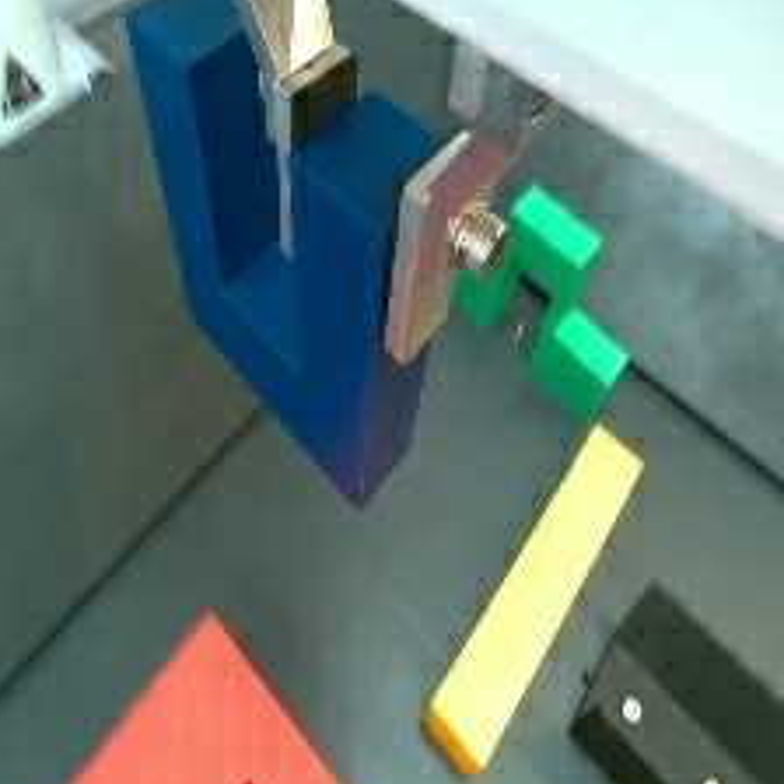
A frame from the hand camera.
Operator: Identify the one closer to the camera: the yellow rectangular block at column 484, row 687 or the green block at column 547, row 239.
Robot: yellow rectangular block
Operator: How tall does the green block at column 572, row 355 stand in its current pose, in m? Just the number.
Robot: 0.050
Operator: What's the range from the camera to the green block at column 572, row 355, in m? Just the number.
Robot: 0.421
